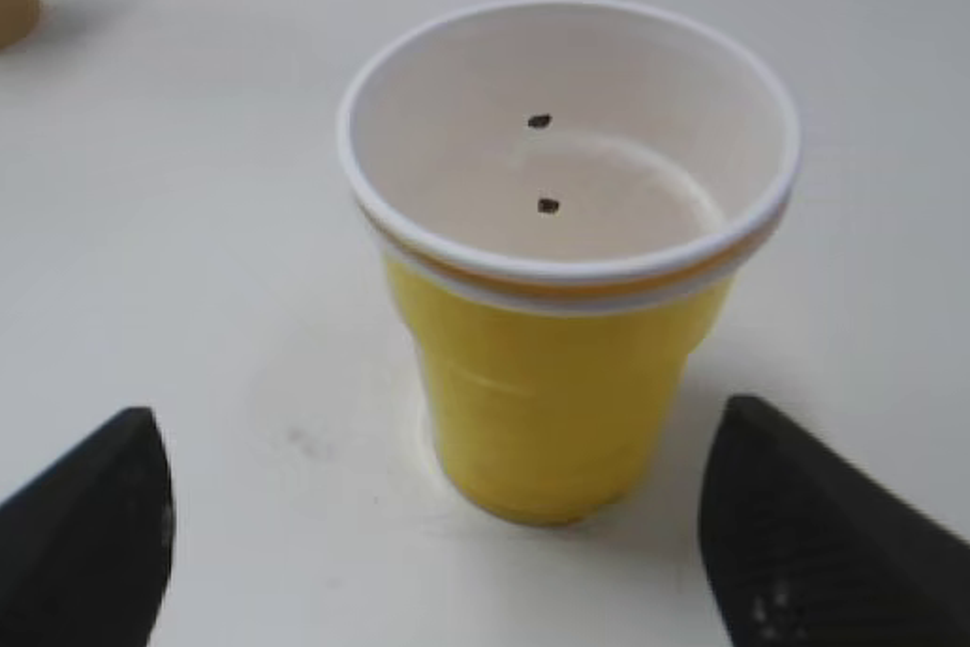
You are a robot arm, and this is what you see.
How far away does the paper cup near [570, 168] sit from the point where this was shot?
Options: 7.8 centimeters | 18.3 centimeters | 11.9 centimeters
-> 18.3 centimeters
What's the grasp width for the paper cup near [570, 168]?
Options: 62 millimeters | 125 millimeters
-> 62 millimeters
